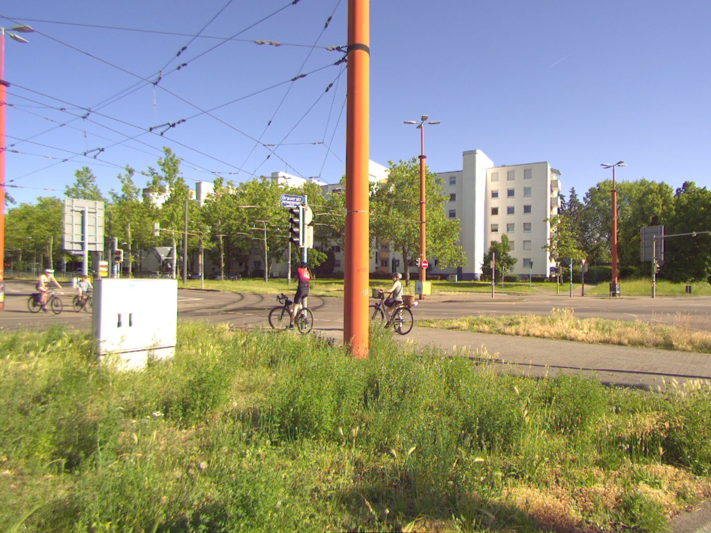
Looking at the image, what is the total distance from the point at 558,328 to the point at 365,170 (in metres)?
6.89

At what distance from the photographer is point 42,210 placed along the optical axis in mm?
63426

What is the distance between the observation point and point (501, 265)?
192 feet

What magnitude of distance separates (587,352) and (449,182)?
231ft

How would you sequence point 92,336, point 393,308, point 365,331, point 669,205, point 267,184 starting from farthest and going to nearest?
point 669,205 → point 267,184 → point 393,308 → point 365,331 → point 92,336

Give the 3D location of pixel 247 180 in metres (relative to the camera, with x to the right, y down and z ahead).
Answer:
(-13.25, -10.20, 55.00)

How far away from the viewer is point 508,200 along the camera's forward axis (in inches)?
2783

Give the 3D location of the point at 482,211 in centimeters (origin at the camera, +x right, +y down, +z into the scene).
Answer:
(2138, -895, 7241)

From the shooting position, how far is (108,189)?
51.8 m

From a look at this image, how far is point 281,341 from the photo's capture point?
778 centimetres

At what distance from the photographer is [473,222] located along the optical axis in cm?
6952

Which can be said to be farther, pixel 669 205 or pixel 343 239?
pixel 669 205

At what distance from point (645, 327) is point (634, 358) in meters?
2.72

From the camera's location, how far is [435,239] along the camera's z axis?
5355cm

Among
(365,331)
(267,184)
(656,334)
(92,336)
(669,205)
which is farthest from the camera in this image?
(669,205)

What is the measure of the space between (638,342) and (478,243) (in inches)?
2461

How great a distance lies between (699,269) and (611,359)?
62.8 meters

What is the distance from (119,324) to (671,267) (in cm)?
6659

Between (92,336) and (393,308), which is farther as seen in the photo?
(393,308)

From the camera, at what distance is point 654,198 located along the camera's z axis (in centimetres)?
7142

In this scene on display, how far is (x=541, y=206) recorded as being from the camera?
223 ft

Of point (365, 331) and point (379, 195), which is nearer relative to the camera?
point (365, 331)

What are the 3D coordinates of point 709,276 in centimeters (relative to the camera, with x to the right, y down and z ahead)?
(4830, 137, 5700)
